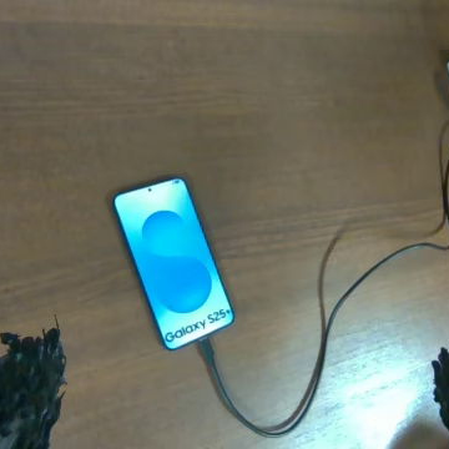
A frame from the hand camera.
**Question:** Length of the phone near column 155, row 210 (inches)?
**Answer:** I'd guess 6.2 in.

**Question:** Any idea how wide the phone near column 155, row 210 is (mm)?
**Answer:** It measures about 74 mm.

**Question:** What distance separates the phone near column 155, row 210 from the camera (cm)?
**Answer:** Estimated at 39.8 cm.

